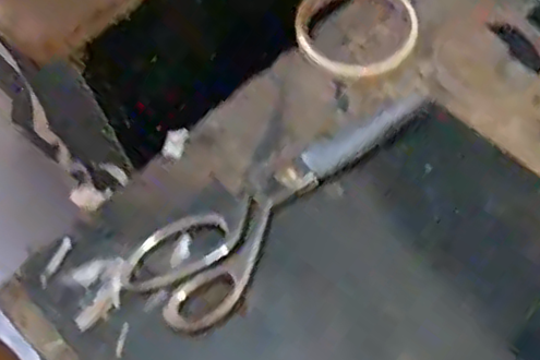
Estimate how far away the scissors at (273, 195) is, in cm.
46.1
